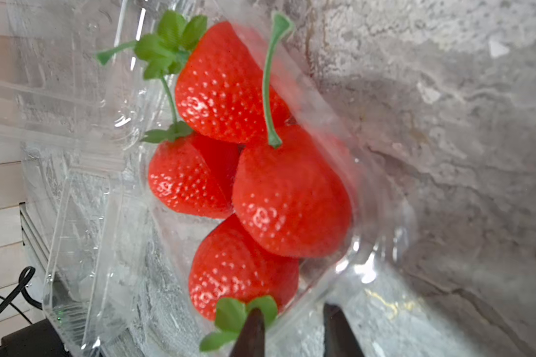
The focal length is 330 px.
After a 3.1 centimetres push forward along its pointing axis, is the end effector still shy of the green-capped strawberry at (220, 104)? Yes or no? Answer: yes
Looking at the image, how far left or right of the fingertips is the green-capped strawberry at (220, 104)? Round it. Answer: 0.03 metres to the left
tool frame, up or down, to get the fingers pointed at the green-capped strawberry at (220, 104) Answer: up
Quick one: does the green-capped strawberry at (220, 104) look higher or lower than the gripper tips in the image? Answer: higher
